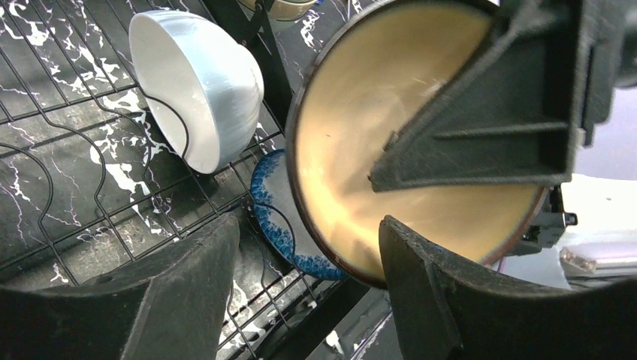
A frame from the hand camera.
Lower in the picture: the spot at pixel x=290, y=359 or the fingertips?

The spot at pixel x=290, y=359

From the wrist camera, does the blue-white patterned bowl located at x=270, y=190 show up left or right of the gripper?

Left

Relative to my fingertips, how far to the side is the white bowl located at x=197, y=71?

Left 2.6 in

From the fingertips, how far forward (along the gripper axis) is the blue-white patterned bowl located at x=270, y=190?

Approx. 4.1 in

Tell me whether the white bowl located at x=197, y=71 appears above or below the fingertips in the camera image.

Above

